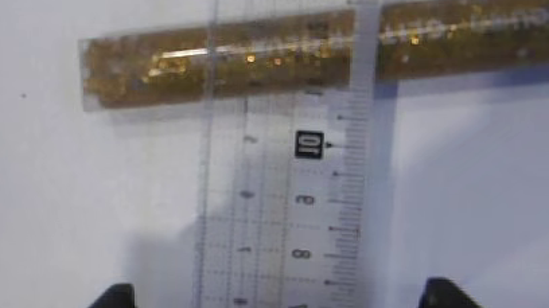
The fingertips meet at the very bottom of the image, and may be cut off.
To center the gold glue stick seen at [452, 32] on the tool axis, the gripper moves 32 mm right and 46 mm up.
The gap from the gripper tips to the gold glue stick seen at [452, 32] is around 58 mm.
